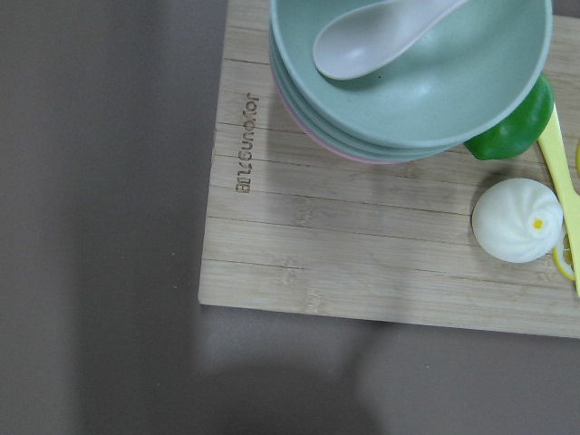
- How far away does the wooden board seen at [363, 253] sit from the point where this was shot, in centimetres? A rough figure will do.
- Approx. 31 centimetres.
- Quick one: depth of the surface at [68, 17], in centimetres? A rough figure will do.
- Approx. 30 centimetres.
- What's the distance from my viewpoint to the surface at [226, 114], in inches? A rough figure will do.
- Approx. 12 inches.
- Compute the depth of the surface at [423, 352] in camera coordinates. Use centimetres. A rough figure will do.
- Approx. 33 centimetres.
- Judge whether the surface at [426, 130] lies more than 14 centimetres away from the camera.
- Yes.
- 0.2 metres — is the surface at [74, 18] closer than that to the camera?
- No.
